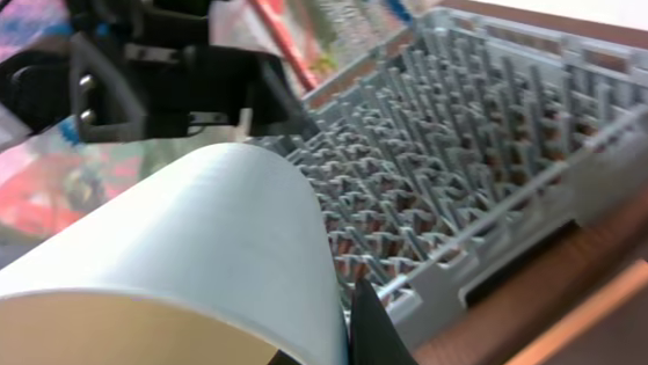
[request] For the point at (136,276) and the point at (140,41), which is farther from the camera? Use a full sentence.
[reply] In terms of distance to the camera, between the point at (136,276) and the point at (140,41) the larger belongs to the point at (140,41).
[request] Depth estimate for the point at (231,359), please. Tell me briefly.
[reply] The point at (231,359) is at a depth of 4.2 inches.
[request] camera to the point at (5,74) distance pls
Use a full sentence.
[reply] From the lens, the point at (5,74) is about 11.5 inches away.
